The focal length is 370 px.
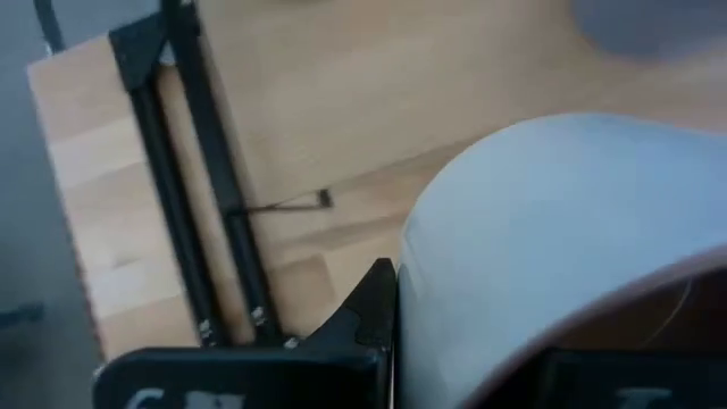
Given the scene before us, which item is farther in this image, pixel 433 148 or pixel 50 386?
pixel 50 386

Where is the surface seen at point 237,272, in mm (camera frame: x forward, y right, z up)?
(345, -121, -60)

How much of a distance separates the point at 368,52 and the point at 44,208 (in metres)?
1.644

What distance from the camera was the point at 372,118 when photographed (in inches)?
13.29

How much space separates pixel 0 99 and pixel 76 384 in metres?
1.134

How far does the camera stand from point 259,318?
341 mm

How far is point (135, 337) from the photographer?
368 mm

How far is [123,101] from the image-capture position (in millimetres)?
369

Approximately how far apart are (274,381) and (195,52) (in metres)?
0.389

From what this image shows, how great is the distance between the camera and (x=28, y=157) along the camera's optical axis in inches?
55.09

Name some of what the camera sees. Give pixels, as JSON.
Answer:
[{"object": "outer wall", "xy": [456, 261]}]

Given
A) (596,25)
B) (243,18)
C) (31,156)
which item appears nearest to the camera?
(596,25)

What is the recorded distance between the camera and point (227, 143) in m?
0.357

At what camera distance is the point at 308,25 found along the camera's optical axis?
13.49 inches

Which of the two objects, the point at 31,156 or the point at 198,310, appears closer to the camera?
the point at 198,310

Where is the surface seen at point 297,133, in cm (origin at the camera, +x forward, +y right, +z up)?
(34.7, -6.6, 7.0)

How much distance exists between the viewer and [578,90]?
0.313 meters

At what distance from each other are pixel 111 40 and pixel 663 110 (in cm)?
50.2
